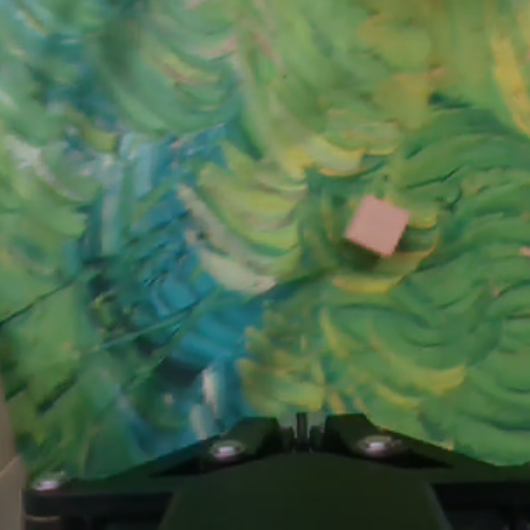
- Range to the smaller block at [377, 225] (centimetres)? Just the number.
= 32.4
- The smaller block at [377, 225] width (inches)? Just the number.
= 0.8
